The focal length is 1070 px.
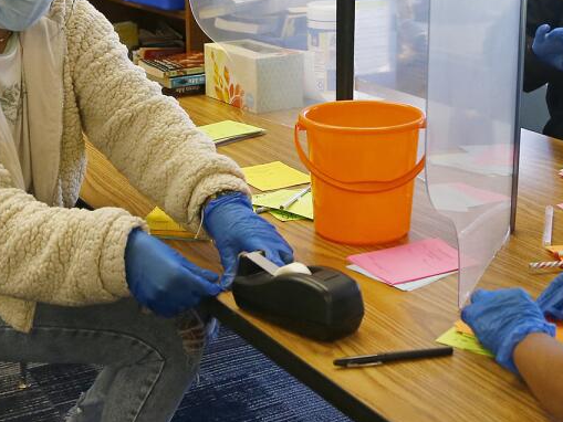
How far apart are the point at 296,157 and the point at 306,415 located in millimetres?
695

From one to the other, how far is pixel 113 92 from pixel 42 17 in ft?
0.53

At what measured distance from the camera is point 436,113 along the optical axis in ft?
4.29

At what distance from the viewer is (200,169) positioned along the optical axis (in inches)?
63.6

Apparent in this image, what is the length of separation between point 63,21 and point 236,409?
3.56 ft

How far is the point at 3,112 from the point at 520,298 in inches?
34.1

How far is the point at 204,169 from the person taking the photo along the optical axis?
1.61 metres

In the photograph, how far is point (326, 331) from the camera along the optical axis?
124 cm

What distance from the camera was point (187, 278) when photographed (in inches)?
52.3

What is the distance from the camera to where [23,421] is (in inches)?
97.0

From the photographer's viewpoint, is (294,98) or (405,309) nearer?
(405,309)

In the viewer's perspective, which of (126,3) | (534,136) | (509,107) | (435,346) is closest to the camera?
(435,346)

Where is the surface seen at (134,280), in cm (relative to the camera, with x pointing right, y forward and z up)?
(-18, 136, -9)

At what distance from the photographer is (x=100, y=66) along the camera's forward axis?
1759 mm

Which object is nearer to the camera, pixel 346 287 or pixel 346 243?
pixel 346 287

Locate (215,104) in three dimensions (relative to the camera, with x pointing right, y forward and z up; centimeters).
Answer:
(-16, 253, 25)

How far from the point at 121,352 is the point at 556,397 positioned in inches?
32.5

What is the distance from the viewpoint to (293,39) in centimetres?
260

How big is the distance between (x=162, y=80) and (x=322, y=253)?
4.16 ft

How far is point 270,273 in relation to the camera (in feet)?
4.30

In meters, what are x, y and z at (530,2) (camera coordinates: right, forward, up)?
(0.59, 2.48, 0.50)

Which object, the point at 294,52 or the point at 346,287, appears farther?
the point at 294,52

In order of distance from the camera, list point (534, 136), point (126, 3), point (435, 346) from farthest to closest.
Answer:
point (126, 3)
point (534, 136)
point (435, 346)
